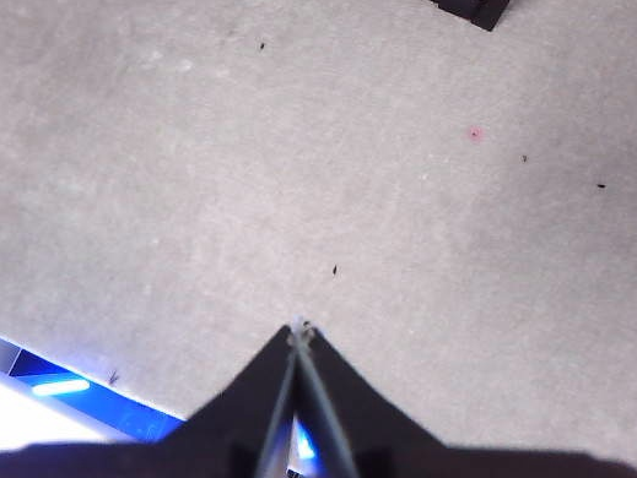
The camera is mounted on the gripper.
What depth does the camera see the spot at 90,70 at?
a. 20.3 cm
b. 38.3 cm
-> b
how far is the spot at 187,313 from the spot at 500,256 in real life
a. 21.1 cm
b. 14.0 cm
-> a
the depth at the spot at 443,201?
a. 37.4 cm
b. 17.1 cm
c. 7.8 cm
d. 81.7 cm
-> a
